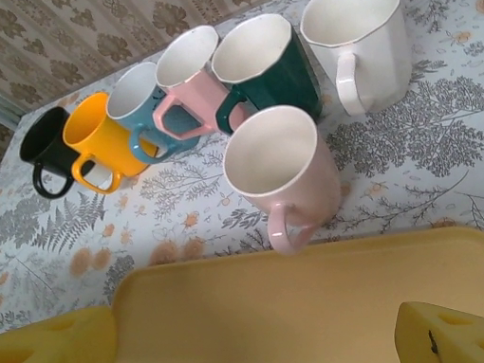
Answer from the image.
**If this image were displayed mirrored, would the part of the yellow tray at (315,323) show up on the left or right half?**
left

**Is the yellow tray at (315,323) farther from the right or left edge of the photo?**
left

